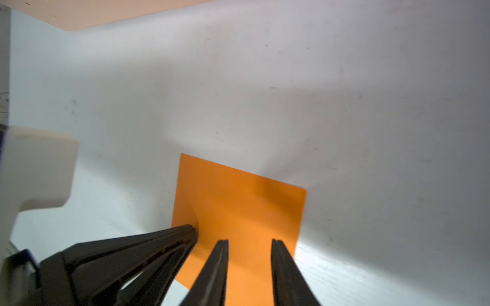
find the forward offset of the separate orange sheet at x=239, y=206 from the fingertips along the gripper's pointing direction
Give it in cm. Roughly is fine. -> 4 centimetres more.
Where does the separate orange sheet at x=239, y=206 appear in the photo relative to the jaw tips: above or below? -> The separate orange sheet at x=239, y=206 appears above the jaw tips in the photo.
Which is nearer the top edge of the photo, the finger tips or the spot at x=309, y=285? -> The finger tips are nearer the top of the photo than the spot at x=309, y=285.
